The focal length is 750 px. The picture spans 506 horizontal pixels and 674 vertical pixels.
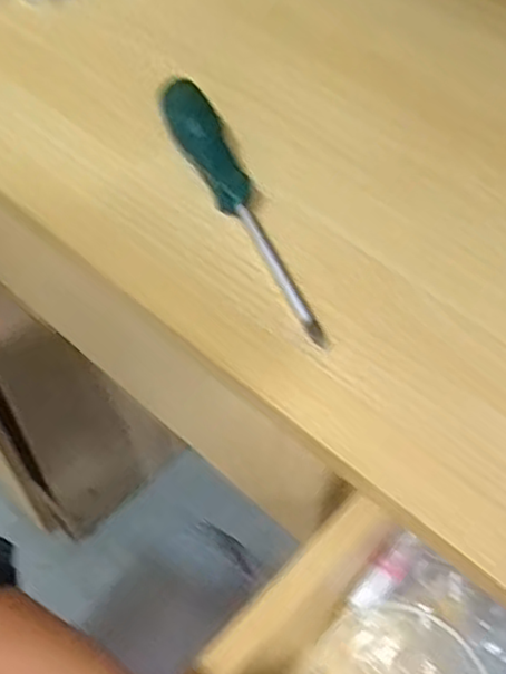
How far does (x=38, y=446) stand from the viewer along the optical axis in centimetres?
86.4

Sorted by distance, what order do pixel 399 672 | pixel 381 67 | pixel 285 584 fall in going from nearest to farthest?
1. pixel 285 584
2. pixel 399 672
3. pixel 381 67

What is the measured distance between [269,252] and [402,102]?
17.2cm

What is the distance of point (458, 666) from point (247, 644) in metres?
0.122

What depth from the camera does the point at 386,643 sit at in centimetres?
40.0

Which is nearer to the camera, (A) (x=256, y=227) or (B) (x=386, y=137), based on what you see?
(A) (x=256, y=227)

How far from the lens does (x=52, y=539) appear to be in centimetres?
111.2

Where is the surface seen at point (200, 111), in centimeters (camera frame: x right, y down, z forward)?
(-3.0, -12.8, 43.9)

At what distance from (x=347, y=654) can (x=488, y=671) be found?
0.075 m

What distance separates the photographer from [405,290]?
379 mm

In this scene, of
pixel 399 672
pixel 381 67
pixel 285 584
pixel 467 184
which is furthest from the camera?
pixel 381 67

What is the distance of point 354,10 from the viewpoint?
557 millimetres

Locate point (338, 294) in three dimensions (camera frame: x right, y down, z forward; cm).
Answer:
(4.3, -2.1, 38.0)

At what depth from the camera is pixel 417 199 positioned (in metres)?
0.424

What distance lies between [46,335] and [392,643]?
0.487 m

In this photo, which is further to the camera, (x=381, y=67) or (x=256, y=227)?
(x=381, y=67)

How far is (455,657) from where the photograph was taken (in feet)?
1.260

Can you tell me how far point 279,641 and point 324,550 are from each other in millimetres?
47

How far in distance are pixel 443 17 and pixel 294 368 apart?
0.335m

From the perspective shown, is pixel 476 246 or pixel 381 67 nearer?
pixel 476 246

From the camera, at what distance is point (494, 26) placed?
0.537m

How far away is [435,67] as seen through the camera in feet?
1.703

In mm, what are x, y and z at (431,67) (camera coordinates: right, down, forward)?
(123, -184, 519)
